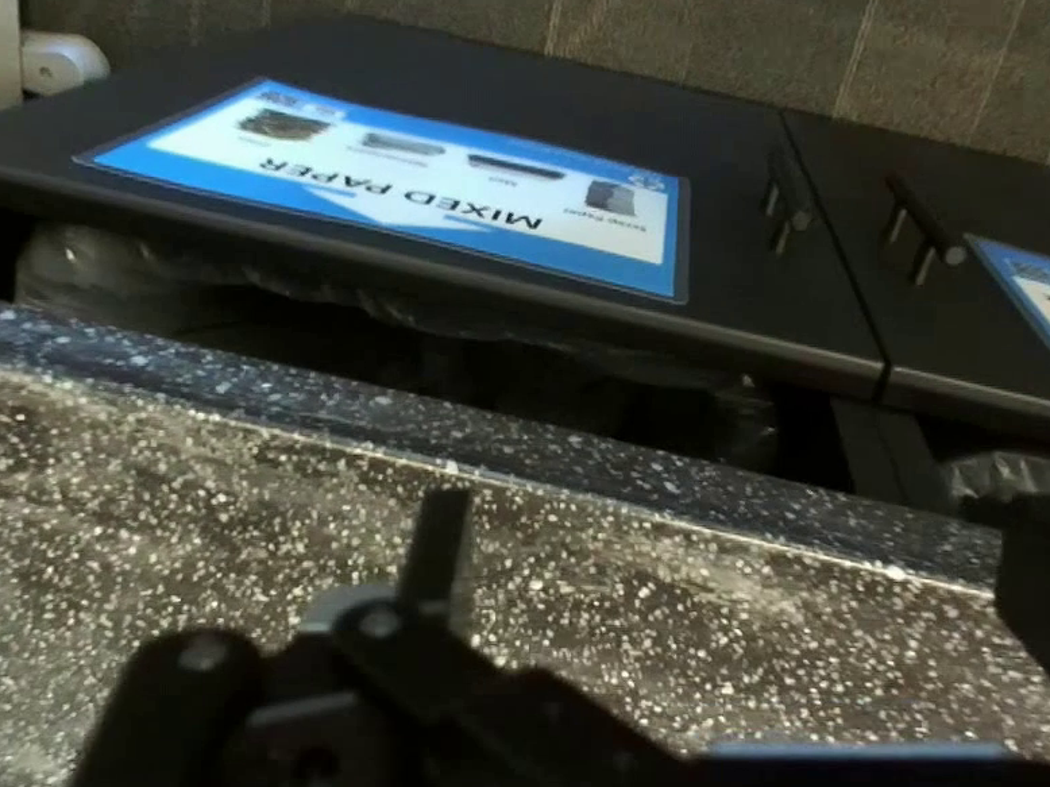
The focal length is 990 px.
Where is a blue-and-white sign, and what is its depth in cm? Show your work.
Pixel: (509, 197)
Opposite edges: (172, 122), (683, 238)
Size in pixels = √((683 − 172)² + (238 − 122)²) = 524 px
Real size ≈ 28.2 cm
Depth = focal length × real size / size in pixels = 990 × 28.2 / 524 = 53.3 cm
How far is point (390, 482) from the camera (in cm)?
27.9
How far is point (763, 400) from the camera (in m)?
0.44
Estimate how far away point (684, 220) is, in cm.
56.3
